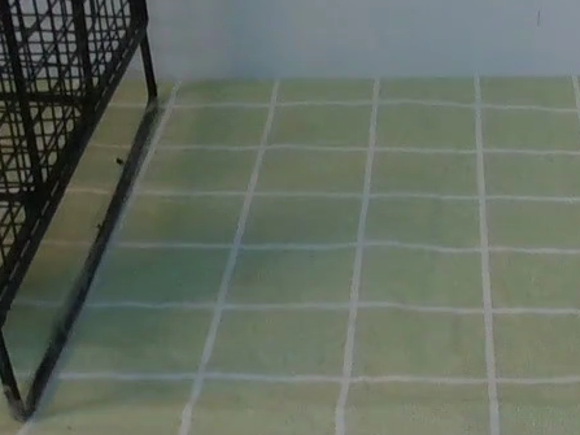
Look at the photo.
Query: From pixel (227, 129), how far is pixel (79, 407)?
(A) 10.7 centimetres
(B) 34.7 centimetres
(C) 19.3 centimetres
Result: C
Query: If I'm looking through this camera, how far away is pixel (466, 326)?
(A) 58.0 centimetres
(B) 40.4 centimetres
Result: B
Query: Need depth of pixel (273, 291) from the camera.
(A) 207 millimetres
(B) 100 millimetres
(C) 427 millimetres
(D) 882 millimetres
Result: C
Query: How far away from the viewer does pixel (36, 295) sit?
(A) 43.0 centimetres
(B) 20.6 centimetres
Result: A
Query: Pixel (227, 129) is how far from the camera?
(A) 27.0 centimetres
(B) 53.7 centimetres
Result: B
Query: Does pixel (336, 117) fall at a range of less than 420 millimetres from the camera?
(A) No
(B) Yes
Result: A
